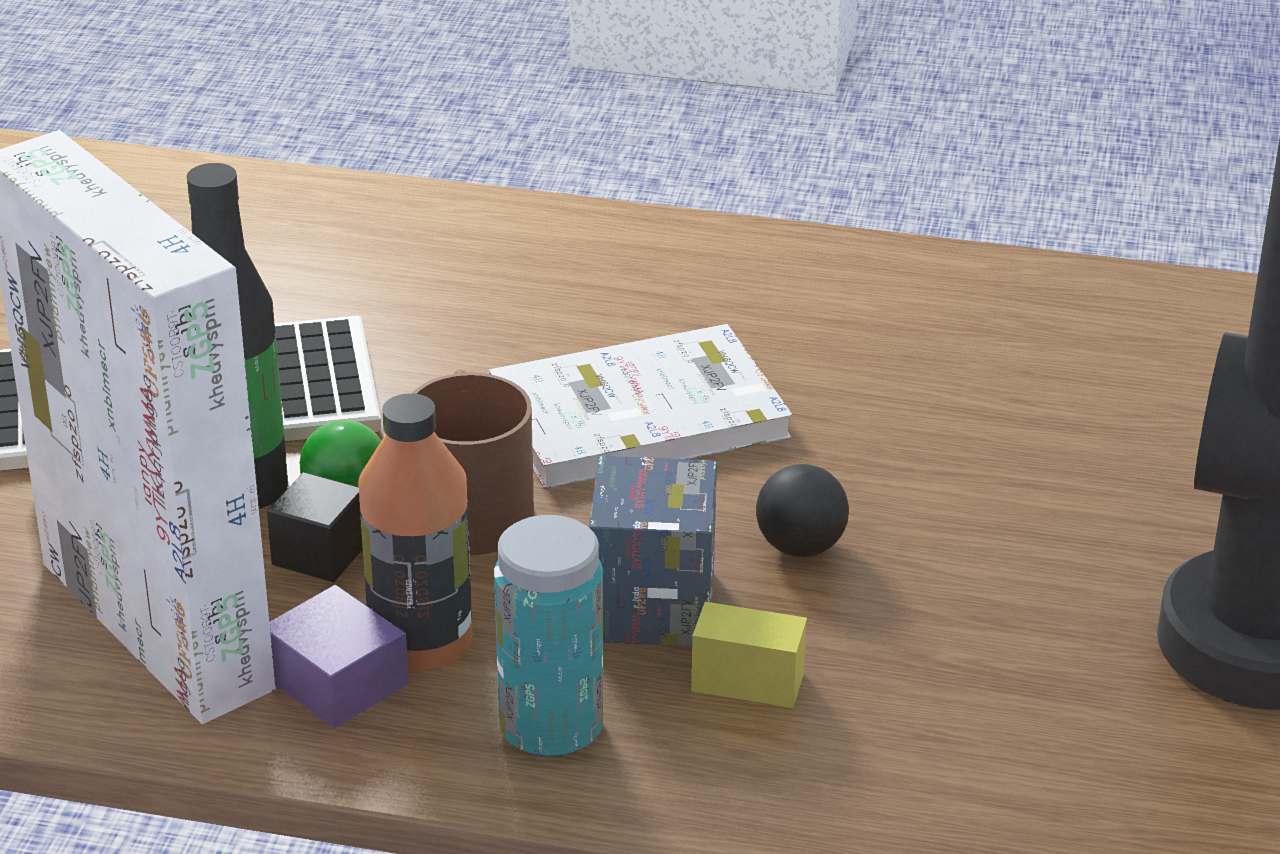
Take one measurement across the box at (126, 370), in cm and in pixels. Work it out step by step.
Actual span ≈ 30.5 cm
Opposite edges: (107, 168), (156, 677)
Span in pixels = √((156 - 107)² + (677 - 168)²) = 511 px
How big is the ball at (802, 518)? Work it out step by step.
Actual span ≈ 5.7 cm
Opposite edges: (802, 464), (802, 556)
Span in pixels = 556 - 464 = 92 px
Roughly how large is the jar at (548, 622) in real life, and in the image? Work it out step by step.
Actual span ≈ 14.1 cm
Opposite edges: (548, 515), (548, 755)
Span in pixels = 755 - 515 = 240 px
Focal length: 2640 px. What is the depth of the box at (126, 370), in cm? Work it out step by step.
Depth = focal length · actual span / span in pixels = 2640 · 30.5 / 511 = 157.6 cm
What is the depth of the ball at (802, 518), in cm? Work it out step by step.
Depth = focal length · actual span / span in pixels = 2640 · 5.7 / 92 = 163.6 cm
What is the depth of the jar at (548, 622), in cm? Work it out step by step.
Depth = focal length · actual span / span in pixels = 2640 · 14.1 / 240 = 155.1 cm
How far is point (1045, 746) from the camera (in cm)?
151.5
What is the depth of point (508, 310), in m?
1.90
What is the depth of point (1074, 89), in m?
4.11
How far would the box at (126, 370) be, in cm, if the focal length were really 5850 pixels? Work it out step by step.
Depth = focal length · actual span / span in pixels = 5850 · 30.5 / 511 = 349.2 cm
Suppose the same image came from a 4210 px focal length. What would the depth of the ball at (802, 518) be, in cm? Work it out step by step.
Depth = focal length · actual span / span in pixels = 4210 · 5.7 / 92 = 260.8 cm
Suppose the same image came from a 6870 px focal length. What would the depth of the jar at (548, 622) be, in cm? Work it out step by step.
Depth = focal length · actual span / span in pixels = 6870 · 14.1 / 240 = 403.6 cm
